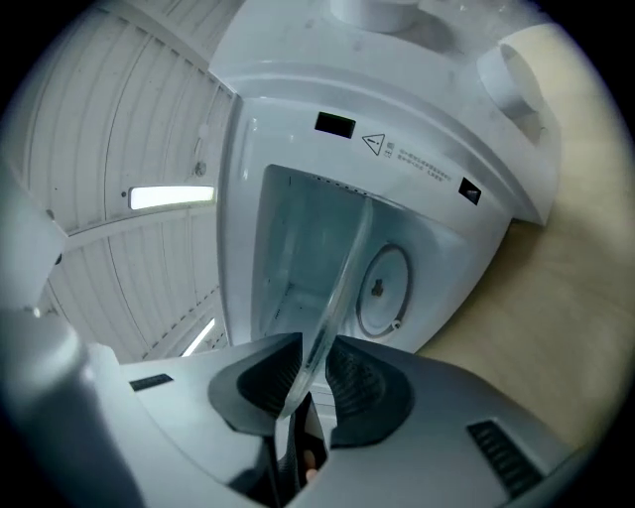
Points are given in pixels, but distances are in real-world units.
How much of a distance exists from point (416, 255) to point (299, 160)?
182 mm

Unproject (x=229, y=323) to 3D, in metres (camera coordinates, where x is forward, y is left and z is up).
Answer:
(0.154, 0.098, -0.074)

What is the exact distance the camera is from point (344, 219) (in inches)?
13.53

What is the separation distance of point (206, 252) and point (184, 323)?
4.557 feet

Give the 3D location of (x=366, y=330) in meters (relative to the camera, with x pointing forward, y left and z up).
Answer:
(0.258, -0.097, -0.132)

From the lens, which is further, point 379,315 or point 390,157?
point 379,315

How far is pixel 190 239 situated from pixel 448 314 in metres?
2.84

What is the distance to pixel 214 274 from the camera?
2938 millimetres

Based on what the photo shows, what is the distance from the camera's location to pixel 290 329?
0.31m

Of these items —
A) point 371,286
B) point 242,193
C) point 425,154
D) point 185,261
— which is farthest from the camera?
point 185,261

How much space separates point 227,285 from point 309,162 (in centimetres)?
12.2

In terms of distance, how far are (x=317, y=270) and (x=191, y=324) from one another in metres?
3.04

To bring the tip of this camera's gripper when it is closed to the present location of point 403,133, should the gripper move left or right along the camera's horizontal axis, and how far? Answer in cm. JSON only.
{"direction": "right", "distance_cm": 5.8}

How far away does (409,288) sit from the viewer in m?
0.18

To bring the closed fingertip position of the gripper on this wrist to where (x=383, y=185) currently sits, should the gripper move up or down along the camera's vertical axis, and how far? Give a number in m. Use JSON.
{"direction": "up", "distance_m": 0.099}

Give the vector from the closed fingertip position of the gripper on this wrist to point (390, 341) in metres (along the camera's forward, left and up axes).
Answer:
(0.072, -0.110, -0.058)

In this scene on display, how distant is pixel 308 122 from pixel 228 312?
17.8 centimetres

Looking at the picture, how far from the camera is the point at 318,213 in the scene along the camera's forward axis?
1.138ft

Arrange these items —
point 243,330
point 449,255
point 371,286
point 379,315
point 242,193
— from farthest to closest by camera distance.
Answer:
point 371,286, point 379,315, point 243,330, point 449,255, point 242,193

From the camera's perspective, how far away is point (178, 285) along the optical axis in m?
1.92

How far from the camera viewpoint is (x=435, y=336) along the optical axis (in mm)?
147

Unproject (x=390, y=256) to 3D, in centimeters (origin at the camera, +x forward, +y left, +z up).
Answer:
(25.2, -13.5, 0.7)

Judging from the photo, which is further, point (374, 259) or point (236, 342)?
point (374, 259)

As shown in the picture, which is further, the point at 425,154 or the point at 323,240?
the point at 323,240

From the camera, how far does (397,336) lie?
0.17m

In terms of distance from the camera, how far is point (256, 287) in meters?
0.13

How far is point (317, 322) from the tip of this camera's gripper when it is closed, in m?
0.26
